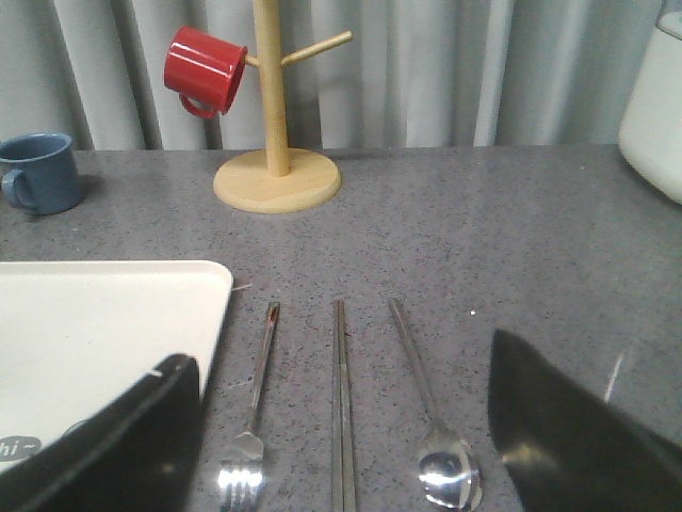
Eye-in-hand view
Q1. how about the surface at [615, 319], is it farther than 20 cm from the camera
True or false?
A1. True

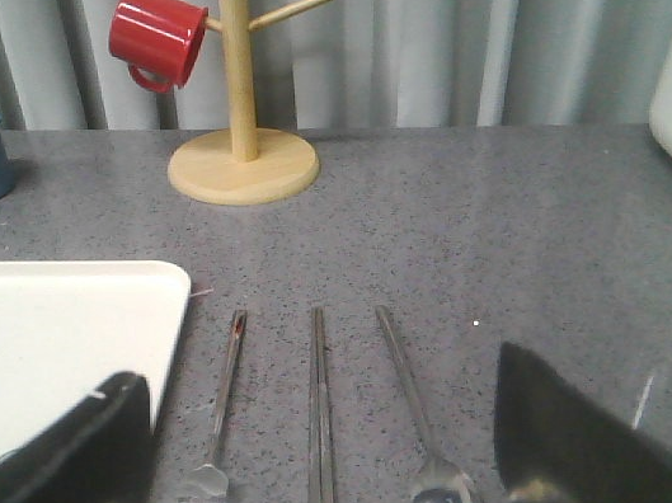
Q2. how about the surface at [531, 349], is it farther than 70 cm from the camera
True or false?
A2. False

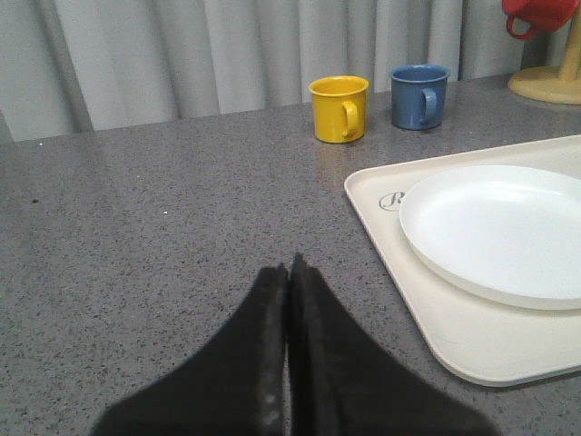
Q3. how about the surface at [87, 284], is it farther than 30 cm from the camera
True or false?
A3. True

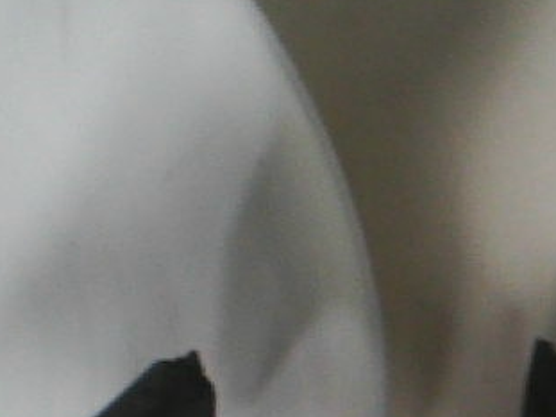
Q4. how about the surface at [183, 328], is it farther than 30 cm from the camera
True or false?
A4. False

